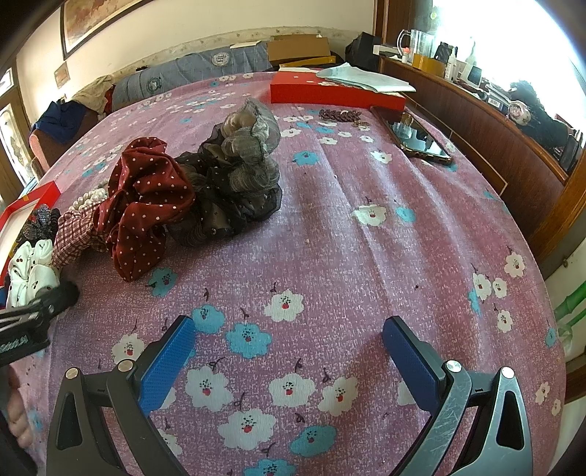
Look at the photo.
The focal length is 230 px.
Question: is the red box lid near 333,93 nearer to camera compared to point 366,414
1) No
2) Yes
Answer: 1

Question: How far into the scene is the phone near 418,137, counting from the camera?
1) 0.415m
2) 0.734m
3) 0.235m
Answer: 3

Question: More than 0.076m between the camera and point 449,201?
1) No
2) Yes
Answer: 2

Question: For this image, determine the depth of the purple flowered bedspread near 366,238.
1) 0.085m
2) 0.029m
3) 0.146m
4) 0.050m
Answer: 3

Question: How far away does point 258,333 sit from the point where this was shot?
1) 0.111m
2) 0.066m
3) 0.310m
4) 0.185m
Answer: 1

